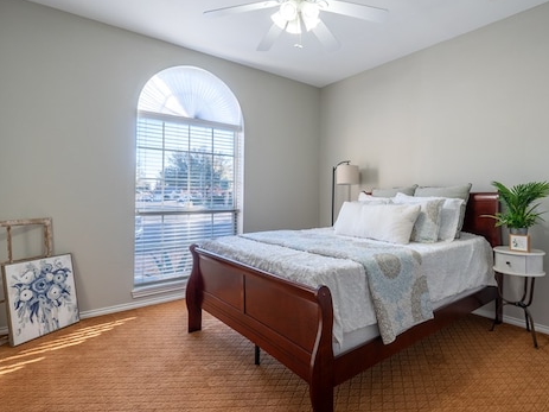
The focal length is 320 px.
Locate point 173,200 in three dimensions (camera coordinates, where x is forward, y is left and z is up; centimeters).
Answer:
(377, 109, 8)

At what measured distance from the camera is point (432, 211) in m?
2.59

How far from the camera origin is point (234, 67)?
401 centimetres

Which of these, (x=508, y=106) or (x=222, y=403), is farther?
(x=508, y=106)

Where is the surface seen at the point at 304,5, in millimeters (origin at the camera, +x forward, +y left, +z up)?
(2133, -212, 1375)

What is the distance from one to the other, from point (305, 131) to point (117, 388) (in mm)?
3614

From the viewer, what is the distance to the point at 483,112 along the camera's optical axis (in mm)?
2851

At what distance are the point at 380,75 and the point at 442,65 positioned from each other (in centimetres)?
84

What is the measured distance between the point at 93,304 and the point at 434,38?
4.29 m

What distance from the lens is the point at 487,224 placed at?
8.91 feet

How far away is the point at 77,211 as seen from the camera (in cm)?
324

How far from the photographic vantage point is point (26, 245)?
10.0 feet

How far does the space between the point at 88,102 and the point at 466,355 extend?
3872 millimetres

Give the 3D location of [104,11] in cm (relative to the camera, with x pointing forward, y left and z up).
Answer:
(302, 149, 174)

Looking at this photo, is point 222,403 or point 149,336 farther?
point 149,336

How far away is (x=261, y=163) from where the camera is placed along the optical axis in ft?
14.0

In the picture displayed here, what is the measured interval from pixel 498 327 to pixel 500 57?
2476mm

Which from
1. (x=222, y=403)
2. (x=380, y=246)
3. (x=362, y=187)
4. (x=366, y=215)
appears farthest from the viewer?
(x=362, y=187)

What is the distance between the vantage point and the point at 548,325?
2487 millimetres

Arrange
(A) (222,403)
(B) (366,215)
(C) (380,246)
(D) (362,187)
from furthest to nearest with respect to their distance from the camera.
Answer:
1. (D) (362,187)
2. (B) (366,215)
3. (C) (380,246)
4. (A) (222,403)

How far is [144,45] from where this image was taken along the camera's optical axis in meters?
3.46

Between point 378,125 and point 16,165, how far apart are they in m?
3.63

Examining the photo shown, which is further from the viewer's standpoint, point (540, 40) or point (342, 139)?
point (342, 139)
